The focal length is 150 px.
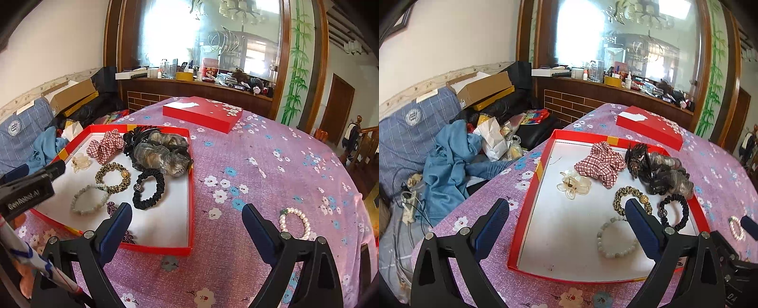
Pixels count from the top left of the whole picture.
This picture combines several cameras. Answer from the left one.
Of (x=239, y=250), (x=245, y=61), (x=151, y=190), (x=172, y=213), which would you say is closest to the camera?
(x=239, y=250)

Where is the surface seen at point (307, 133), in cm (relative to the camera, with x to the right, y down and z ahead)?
(72.4, -18.1, 63.3)

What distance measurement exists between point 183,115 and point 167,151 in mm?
274

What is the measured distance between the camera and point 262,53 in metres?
0.61

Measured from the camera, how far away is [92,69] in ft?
3.57

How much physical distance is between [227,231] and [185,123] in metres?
0.35

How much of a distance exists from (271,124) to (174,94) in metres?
0.61

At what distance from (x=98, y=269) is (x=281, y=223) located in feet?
0.75

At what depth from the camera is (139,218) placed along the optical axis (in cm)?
17.1

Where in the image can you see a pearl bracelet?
(296, 223)

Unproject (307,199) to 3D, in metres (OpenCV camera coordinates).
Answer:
(0.250, 0.072, 0.216)

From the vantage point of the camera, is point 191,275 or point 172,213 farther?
point 172,213

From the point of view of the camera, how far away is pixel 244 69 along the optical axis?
0.73 metres

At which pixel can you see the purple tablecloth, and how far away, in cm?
[272, 170], 28.0 cm

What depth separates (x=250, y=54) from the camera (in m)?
0.65

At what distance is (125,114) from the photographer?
3.048 ft

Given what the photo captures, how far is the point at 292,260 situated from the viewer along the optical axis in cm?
4.3

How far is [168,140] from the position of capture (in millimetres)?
240

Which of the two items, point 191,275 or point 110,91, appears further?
point 110,91
